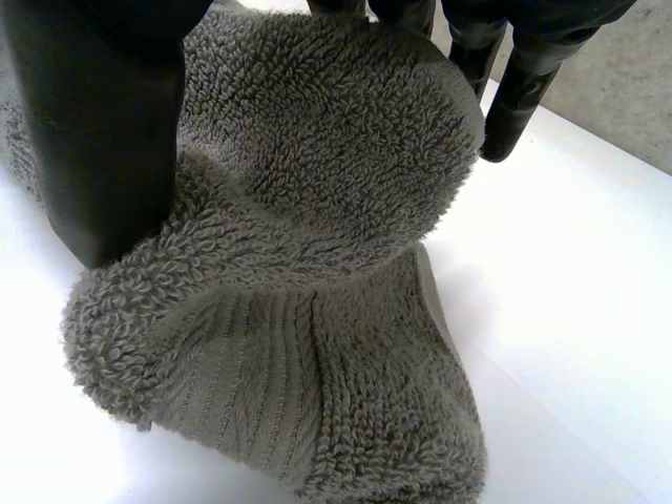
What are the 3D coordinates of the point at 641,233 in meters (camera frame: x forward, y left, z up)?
(0.402, -0.303, 0.015)

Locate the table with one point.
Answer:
(588, 316)

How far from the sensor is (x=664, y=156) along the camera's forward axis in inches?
21.95

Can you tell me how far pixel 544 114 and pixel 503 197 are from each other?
31.1 cm

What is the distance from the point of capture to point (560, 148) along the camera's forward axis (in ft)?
1.670

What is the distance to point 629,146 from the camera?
0.579 m

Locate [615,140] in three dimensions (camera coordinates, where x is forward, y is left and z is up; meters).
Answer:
(0.589, -0.408, 0.156)

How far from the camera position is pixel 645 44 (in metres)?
0.537

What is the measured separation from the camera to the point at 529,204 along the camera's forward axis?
38.0cm

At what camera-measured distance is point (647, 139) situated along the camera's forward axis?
1.849ft

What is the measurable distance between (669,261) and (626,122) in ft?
0.956

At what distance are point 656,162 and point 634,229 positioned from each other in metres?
0.241

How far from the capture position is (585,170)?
47.9 cm

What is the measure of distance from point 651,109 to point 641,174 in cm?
10.9

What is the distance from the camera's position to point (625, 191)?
0.466 m
